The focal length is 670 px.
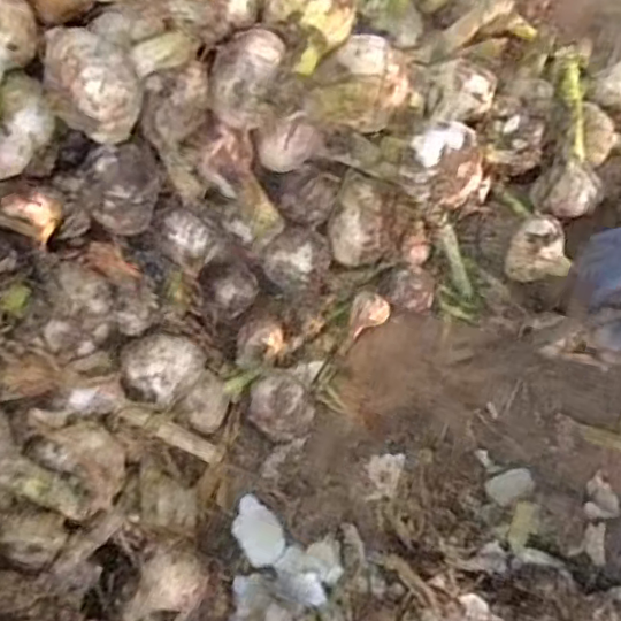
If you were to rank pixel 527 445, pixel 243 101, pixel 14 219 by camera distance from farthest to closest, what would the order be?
pixel 527 445 > pixel 243 101 > pixel 14 219

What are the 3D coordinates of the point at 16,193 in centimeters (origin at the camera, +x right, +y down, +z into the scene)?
(-15.8, -6.3, 36.1)

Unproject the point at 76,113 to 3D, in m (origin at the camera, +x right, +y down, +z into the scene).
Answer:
(-0.121, -0.102, 0.349)

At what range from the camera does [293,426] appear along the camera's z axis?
46.1 centimetres

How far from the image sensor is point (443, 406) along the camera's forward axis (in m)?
0.511

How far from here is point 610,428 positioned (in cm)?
49.7

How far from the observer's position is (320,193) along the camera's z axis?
504mm

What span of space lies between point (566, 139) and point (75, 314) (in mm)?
392

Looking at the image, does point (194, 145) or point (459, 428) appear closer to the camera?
point (194, 145)

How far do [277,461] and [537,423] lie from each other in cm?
19.9

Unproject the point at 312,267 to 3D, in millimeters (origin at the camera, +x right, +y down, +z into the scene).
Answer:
(1, -33, 514)

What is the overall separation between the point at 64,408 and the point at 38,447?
0.088 ft

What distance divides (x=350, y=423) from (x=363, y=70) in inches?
10.03

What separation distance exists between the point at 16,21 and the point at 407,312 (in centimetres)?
33.4

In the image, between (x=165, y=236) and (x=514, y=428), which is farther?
(x=514, y=428)

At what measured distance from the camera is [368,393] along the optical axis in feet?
1.727

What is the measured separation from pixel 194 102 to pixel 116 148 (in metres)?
0.066

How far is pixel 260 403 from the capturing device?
0.460 metres

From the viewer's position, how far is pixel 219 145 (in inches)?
17.77

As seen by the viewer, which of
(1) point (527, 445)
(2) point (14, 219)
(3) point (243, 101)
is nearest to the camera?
(2) point (14, 219)

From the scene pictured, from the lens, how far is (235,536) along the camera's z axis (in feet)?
1.491

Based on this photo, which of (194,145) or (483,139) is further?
(483,139)

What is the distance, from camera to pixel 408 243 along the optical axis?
534 millimetres
